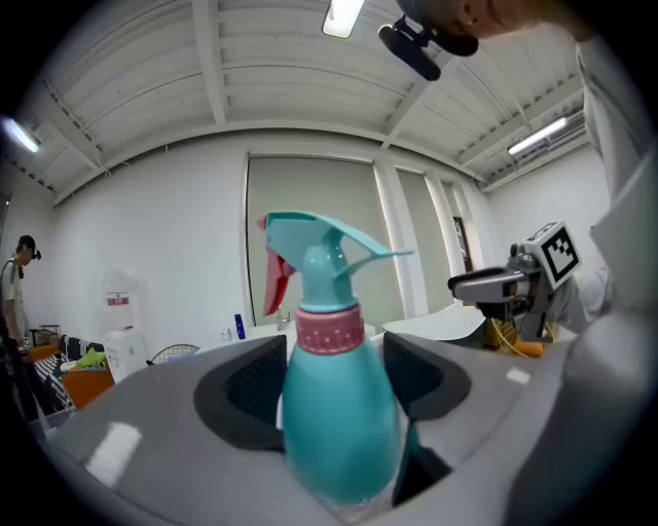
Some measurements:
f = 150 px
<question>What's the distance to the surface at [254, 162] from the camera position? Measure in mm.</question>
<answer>approximately 1433 millimeters</answer>
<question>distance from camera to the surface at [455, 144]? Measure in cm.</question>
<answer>approximately 176.1 centimeters</answer>
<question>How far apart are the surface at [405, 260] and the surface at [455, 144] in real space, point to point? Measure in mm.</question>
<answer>approximately 2302 millimeters</answer>
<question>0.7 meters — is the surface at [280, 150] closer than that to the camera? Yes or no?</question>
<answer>no</answer>
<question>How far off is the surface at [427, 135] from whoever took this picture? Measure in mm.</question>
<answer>approximately 1663 millimeters</answer>
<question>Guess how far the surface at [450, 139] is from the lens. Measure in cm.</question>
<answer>approximately 167.5 centimeters</answer>
